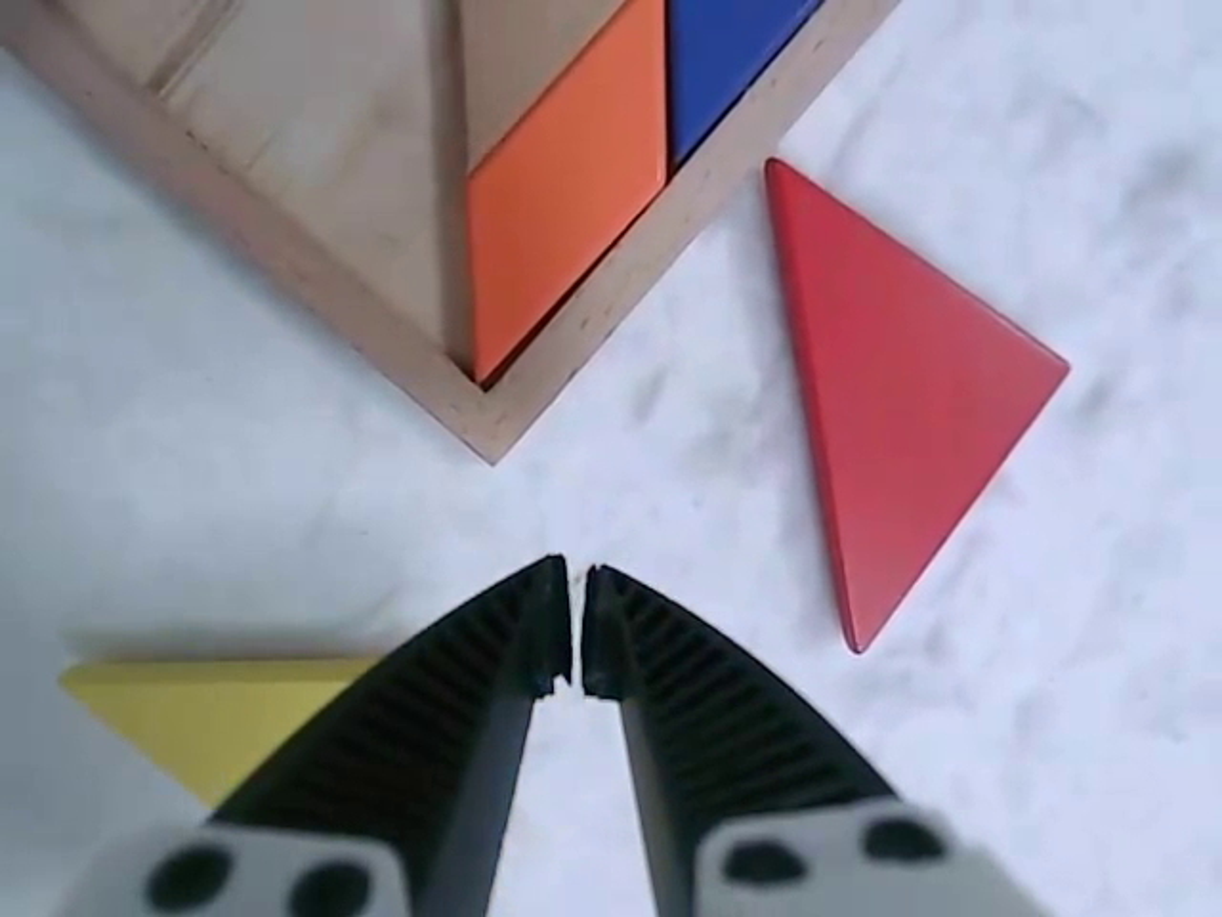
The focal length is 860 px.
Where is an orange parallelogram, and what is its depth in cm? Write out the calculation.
Location: (569, 176)
Endpoints: (508, 134), (619, 233)
Span in the image = √((619 − 508)² + (233 − 134)²) = 149 px
Actual span ≈ 2.5 cm
Depth = focal length × actual span ÷ span in the image = 860 × 2.5 ÷ 149 = 14.4 cm
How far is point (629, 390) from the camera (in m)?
0.17
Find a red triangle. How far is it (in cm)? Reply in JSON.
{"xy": [923, 386], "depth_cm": 16.4}
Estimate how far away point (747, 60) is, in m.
0.15
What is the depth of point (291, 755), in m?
0.09
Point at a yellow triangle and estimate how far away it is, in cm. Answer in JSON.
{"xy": [205, 721], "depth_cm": 17.0}
